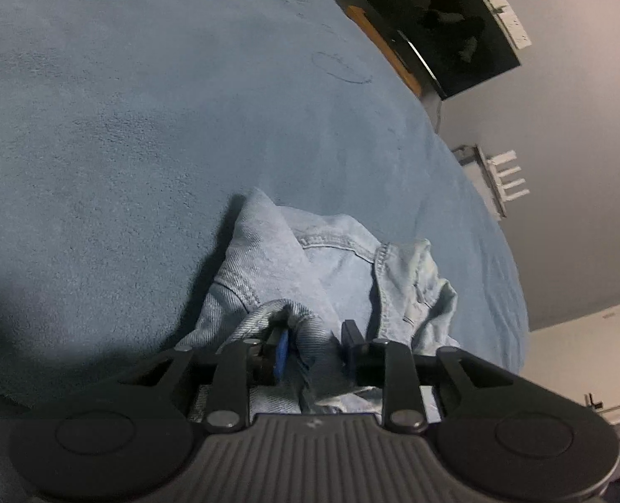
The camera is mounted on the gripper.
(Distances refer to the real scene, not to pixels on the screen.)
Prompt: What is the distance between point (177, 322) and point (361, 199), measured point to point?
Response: 26.1 cm

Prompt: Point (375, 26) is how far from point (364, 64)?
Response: 95.2 cm

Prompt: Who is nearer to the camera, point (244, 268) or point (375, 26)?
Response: point (244, 268)

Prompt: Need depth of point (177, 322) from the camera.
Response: 17.2 cm

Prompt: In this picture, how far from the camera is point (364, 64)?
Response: 48.9 cm

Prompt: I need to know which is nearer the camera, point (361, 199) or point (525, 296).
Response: point (361, 199)

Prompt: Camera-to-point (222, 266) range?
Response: 17.6 cm

